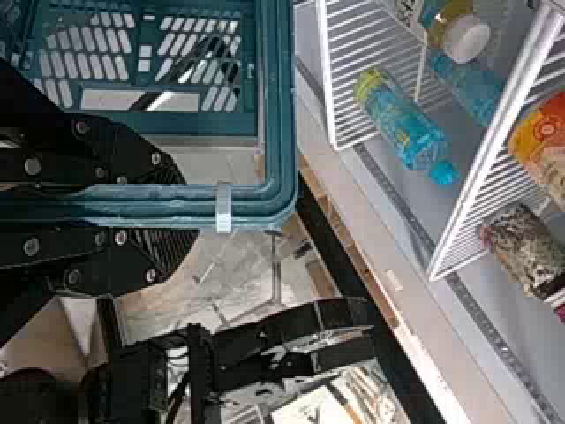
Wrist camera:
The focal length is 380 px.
Question: How far does the spot at pixel (389, 20) lie from the point of view of this shot? Roughly is fine.
Answer: Around 53 centimeters

Question: Is the spot at pixel (551, 386) or is the spot at pixel (551, 219) the farther one from the camera?
Answer: The spot at pixel (551, 219)

Question: What's the range from the camera to the spot at pixel (557, 57)? Roughly is fine.
Answer: Around 22 centimeters

Question: Estimate the camera's range to the spot at pixel (442, 108). Roughly is fine.
Answer: Around 73 centimeters

Question: Compute the depth of the spot at pixel (301, 20) in camera coordinates. Roughly is fine.
Answer: Around 91 centimeters

Question: What is the depth value of the spot at pixel (521, 133)? Roughly is fine.
Answer: Around 26 centimeters

Question: Distance between the spot at pixel (521, 133) and the spot at pixel (442, 108) please
Roughly is fine.
Answer: Around 52 centimeters

